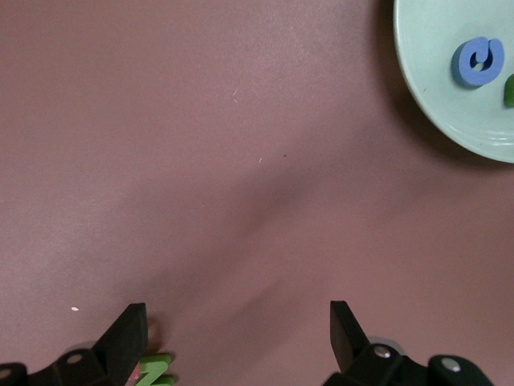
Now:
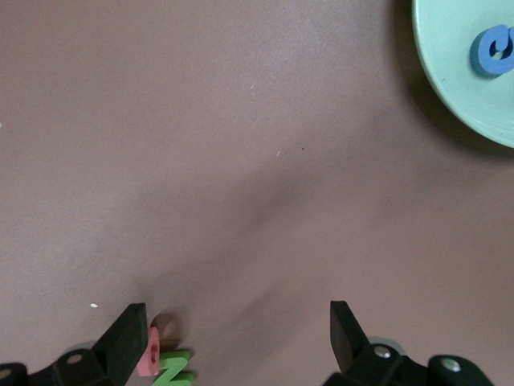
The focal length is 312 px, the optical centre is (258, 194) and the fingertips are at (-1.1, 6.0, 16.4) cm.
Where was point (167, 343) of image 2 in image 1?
[149, 346]
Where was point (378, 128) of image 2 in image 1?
[360, 136]
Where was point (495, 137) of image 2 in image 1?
[473, 148]
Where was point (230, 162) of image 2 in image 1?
[213, 168]
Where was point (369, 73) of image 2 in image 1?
[351, 82]
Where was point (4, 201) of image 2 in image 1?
out of view
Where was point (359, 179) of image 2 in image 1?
[341, 186]
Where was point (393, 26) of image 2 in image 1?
[376, 35]
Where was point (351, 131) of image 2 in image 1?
[333, 139]
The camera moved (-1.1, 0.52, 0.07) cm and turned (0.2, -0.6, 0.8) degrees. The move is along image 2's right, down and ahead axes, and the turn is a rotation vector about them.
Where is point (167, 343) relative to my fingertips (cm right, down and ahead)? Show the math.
In image 1: (149, 346)
Lens distortion: small, but there's too little parallax to triangulate reliably
Depth ≈ 24.9 cm
Right of the camera = (x − centre x) × depth ÷ focal length = (167 − 258) × 24.9 ÷ 312 = -7.3 cm
Down from the camera = (y − centre y) × depth ÷ focal length = (343 − 194) × 24.9 ÷ 312 = 11.9 cm
From the fingertips = (right, down, depth) − fingertips = (-7.3, 11.9, 24.9) − (-1.1, 6.0, 16.4) = (-6.2, 5.9, 8.5) cm
Would the fingertips close on that exact spot? no
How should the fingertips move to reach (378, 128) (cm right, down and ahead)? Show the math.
In image 1: (360, 136)
Lens distortion: small
Without the rotation = (360, 136) rotated by (-0.2, 0.6, -0.8) degrees = (363, 135)
Shift in x = 363 − 378 = -15 px
Pixels from centre = 363 − 258 = 105 px
Depth = (focal length × move right − pixels from centre × move ahead) ÷ shift = (312 × (-1.1) − 105 × 0.07) ÷ (-15) = (-343.2 − 7.35) ÷ (-15) = -350.55 ÷ (-15) = 23.4 cm
Right of the camera = (x − centre x) × depth ÷ focal length = (378 − 258) × 23.4 ÷ 312 = 9.0 cm
Down from the camera = (y − centre y) × depth ÷ focal length = (128 − 194) × 23.4 ÷ 312 = -4.9 cm
From the fingertips = (right, down, depth) − fingertips = (9.0, -4.9, 23.4) − (-1.1, 6.0, 16.4) = (10.1, -10.9, 7.0) cm
Would the fingertips close on that exact spot? no
